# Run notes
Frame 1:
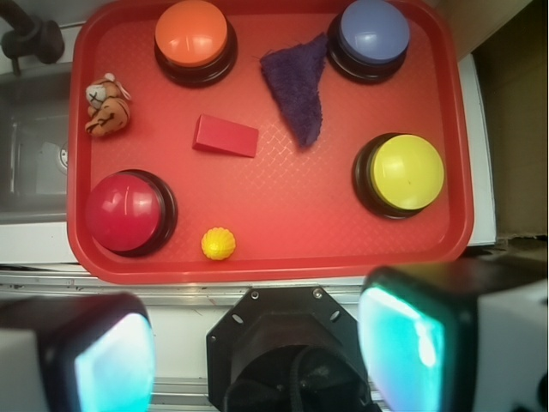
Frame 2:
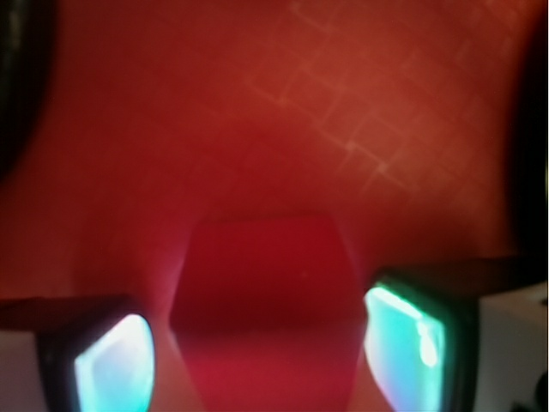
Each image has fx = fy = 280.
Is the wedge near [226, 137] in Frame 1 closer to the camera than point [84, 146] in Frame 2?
no
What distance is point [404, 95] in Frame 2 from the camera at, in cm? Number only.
6.2
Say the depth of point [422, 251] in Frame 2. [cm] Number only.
7.0
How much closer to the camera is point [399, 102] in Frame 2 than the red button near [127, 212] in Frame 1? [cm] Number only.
18.9
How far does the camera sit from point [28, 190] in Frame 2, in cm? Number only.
6.7
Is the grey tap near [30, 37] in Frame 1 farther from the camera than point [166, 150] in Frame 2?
yes
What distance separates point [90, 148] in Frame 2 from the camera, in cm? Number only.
6.5
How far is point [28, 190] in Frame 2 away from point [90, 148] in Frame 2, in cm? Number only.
2.1
